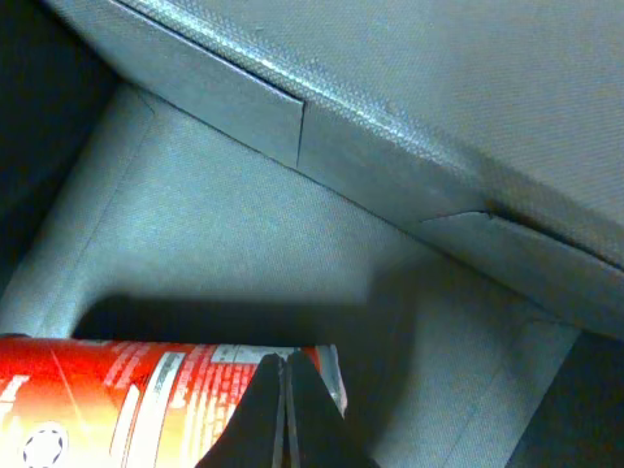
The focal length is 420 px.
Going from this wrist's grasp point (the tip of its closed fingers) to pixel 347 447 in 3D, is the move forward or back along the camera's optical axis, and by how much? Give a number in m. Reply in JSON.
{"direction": "back", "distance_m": 0.038}

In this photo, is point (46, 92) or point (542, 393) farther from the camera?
point (542, 393)

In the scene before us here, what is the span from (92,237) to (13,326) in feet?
0.15

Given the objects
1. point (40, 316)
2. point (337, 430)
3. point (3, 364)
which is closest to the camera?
point (337, 430)

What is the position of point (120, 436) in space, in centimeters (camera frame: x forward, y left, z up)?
(9.4, 4.4, -4.7)

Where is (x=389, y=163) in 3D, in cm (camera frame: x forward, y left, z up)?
(9.5, -1.7, 1.6)

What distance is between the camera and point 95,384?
10.1 cm

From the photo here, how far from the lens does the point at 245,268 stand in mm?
156

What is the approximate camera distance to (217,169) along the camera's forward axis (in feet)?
0.51

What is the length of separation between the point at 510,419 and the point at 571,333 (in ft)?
0.13

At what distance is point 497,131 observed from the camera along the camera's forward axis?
3.27 inches

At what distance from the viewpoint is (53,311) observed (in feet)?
0.49

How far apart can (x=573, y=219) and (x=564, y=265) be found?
2.0 cm

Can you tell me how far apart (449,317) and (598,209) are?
0.09 metres

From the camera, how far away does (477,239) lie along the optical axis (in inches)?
4.56

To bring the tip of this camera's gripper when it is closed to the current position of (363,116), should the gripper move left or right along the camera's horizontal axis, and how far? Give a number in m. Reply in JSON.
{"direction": "right", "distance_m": 0.017}

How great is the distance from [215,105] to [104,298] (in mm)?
85

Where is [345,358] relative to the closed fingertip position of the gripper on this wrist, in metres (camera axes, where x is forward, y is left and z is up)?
(0.062, -0.020, -0.011)

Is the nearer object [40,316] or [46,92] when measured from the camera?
[46,92]

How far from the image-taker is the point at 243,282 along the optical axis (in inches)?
6.12

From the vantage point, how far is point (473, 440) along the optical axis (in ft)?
0.52

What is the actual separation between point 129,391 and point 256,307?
0.202 ft

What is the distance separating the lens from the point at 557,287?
4.70 inches

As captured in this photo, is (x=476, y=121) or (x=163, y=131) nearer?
(x=476, y=121)

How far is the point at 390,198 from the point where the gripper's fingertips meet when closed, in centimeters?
6.0

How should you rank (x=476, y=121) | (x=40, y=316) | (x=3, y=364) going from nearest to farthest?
(x=476, y=121), (x=3, y=364), (x=40, y=316)

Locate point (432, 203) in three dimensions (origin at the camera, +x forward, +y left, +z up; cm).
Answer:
(10.7, -2.9, 0.8)
